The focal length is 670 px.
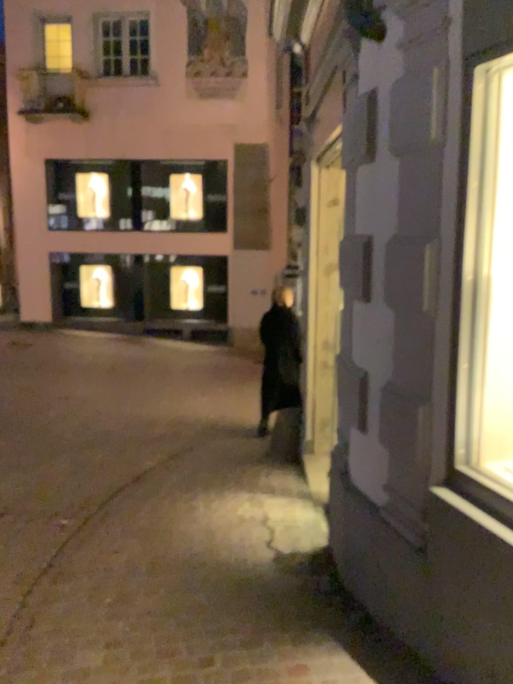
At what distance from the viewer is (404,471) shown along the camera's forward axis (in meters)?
2.42

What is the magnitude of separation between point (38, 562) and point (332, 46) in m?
3.03

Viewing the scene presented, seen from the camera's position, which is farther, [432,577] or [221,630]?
[221,630]

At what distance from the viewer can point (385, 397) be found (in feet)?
8.48

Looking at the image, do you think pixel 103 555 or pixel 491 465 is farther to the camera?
pixel 103 555

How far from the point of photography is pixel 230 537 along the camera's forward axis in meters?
3.70

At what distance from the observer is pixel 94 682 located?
2254 millimetres

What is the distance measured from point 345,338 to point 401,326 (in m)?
0.44

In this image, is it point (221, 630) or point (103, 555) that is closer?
point (221, 630)

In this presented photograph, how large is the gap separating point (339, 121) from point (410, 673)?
274 centimetres

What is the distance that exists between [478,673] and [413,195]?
1.52 meters

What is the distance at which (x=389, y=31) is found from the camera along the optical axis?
94.4 inches

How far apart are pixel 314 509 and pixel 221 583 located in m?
1.37

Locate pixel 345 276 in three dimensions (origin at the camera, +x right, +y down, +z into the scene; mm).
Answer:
(374, -276, 2796)

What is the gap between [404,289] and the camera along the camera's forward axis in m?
2.37

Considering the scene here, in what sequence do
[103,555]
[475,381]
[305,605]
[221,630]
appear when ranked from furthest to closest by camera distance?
[103,555] → [305,605] → [221,630] → [475,381]

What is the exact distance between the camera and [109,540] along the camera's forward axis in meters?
3.62

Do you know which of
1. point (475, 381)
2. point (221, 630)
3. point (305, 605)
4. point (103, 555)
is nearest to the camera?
point (475, 381)

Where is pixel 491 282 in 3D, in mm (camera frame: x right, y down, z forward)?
(778, -197, 2200)

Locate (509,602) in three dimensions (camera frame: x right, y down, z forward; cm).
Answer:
(69, 71, 182)

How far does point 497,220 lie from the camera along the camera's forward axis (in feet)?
7.10

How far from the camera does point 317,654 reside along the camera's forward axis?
2389mm

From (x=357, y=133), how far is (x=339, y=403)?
44.0 inches
